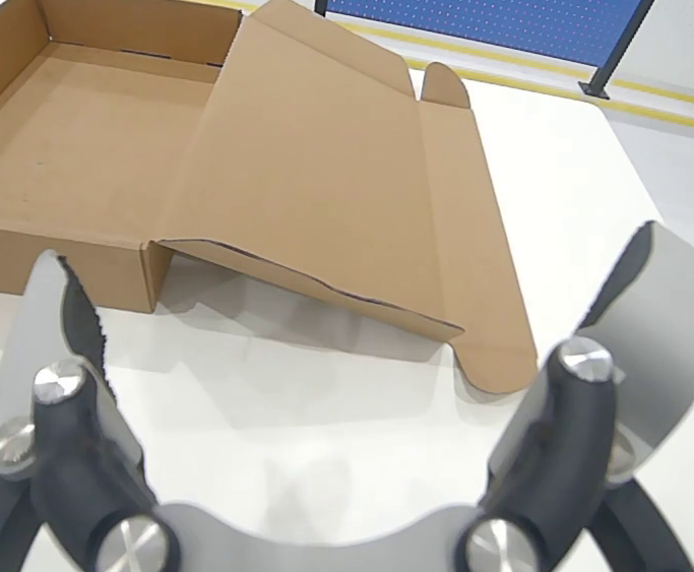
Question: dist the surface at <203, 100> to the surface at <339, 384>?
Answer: about 31cm

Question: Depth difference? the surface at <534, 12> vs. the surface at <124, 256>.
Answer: about 193cm

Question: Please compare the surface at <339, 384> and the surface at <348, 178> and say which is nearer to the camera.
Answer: the surface at <339, 384>

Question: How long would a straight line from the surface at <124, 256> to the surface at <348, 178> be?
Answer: about 18cm

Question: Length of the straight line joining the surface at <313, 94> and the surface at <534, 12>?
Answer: about 230cm

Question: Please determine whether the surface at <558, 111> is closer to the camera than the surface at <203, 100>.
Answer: no

